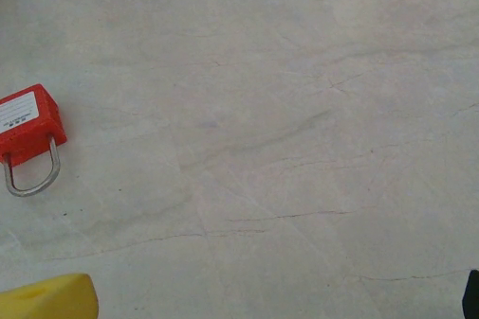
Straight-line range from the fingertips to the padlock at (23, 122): 8 in.
